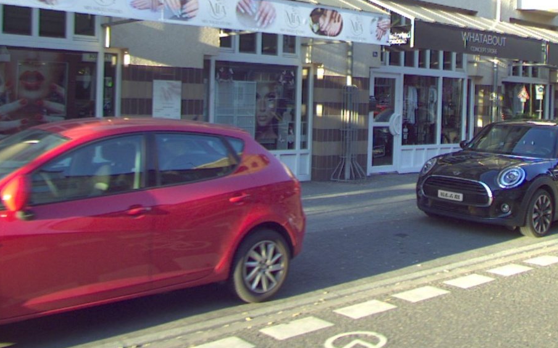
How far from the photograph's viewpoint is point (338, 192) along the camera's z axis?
34.5 feet

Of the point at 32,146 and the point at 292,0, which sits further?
the point at 292,0

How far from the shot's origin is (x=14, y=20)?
14569 millimetres

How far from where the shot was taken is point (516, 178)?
780 cm

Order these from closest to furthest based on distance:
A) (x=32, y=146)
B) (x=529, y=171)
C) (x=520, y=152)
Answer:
(x=32, y=146) → (x=529, y=171) → (x=520, y=152)

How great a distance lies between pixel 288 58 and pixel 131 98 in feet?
11.2

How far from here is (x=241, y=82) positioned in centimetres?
1090

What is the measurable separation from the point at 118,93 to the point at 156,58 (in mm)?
792

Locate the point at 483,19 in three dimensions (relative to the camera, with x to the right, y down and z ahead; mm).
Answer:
(4489, -3284, 13384)

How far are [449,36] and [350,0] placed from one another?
244 cm

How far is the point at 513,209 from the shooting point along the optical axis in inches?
304

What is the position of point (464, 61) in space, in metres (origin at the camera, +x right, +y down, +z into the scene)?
(4.50, -2.65, 14.90)

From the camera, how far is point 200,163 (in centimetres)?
529

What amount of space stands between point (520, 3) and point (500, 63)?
177 cm

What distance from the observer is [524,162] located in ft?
26.0

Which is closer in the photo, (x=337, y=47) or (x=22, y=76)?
(x=22, y=76)

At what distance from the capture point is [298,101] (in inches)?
460

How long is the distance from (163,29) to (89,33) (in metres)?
1.16

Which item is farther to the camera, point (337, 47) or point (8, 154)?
point (337, 47)

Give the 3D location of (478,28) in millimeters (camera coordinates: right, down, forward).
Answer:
(4044, -2864, 12397)

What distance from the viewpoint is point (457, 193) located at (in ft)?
26.4

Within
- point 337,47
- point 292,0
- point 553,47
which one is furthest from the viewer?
point 553,47

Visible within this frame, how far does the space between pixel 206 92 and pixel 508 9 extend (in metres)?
8.99
